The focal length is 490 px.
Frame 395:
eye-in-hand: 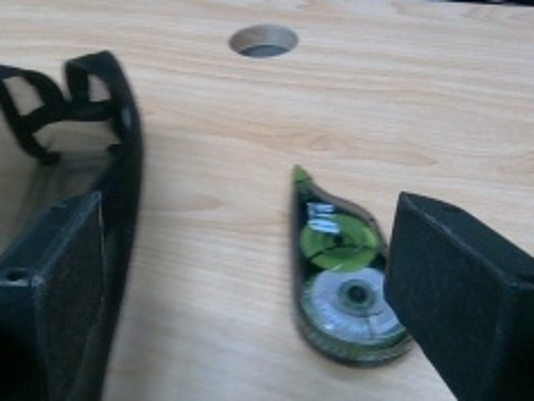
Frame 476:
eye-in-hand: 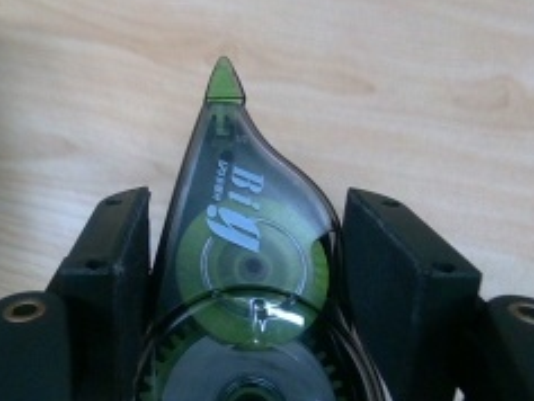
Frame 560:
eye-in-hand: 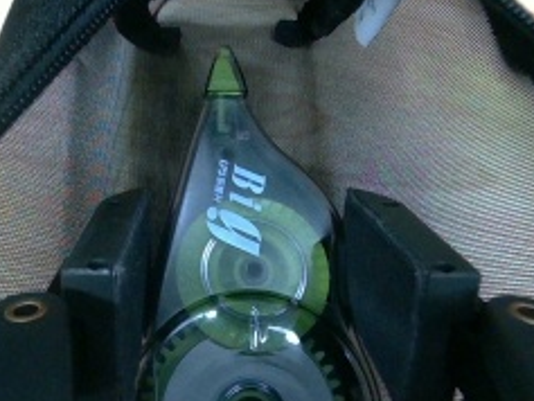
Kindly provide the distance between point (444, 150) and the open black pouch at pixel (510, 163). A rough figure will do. About 19 millimeters.
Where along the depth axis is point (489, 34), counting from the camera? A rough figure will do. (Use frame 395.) About 356 millimeters.
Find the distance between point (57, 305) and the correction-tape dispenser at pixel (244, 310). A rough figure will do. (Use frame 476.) About 31 millimeters.
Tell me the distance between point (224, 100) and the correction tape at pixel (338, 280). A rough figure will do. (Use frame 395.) About 156 millimeters.
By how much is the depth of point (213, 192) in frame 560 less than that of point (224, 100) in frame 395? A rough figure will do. 211 millimeters.
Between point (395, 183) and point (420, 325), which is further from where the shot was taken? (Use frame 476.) Point (395, 183).
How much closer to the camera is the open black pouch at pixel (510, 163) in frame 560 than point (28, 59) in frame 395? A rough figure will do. 197 millimeters.
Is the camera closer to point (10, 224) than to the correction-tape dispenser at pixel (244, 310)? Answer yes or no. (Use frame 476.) No.
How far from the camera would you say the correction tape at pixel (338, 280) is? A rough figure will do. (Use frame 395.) About 194 millimeters.
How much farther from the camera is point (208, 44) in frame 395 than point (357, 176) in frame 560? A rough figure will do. 213 millimeters.
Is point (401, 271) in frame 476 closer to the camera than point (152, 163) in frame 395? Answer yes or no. Yes.
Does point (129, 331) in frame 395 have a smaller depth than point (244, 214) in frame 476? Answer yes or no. No.
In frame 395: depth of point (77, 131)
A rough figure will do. About 271 millimeters.
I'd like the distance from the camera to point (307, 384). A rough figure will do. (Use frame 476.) About 78 millimeters.
